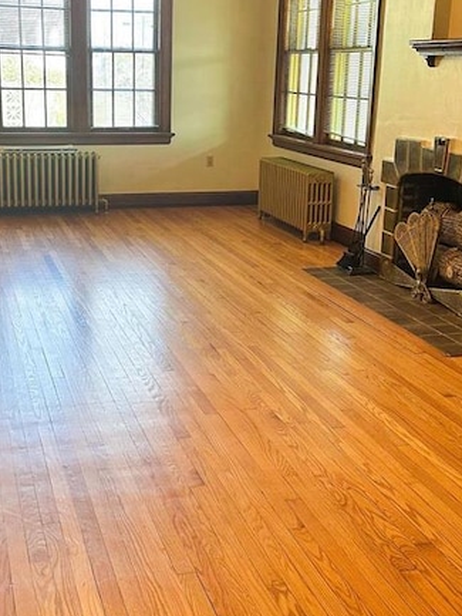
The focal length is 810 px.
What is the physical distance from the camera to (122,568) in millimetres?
2539

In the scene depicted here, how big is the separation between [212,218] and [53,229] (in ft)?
5.38

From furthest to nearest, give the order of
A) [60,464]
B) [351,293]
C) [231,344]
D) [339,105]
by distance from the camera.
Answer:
[339,105], [351,293], [231,344], [60,464]

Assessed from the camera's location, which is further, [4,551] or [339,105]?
[339,105]

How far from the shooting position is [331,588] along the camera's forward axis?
98.9 inches

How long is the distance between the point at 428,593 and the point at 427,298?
312cm

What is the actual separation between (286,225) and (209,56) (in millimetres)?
2053

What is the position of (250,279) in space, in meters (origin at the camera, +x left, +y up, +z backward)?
(-0.14, 0.21, -5.87)

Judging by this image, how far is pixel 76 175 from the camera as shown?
7.98 m

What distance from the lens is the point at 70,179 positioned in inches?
314

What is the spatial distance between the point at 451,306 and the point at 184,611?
3308 mm

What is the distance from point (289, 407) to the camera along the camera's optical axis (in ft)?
12.3

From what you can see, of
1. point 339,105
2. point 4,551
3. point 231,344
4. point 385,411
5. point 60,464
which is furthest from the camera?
point 339,105

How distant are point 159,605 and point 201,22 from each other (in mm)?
6906

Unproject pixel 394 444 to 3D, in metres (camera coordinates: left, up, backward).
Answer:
(-0.67, -0.56, -3.44)

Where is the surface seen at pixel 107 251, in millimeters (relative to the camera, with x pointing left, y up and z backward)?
(1013, 468, -6567)

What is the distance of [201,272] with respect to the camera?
600cm

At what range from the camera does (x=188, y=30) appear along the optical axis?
8.14m

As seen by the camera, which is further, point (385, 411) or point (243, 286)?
point (243, 286)

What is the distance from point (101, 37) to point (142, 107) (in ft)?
2.67

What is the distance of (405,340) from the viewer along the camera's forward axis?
185 inches

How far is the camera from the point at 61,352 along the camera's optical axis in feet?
14.1
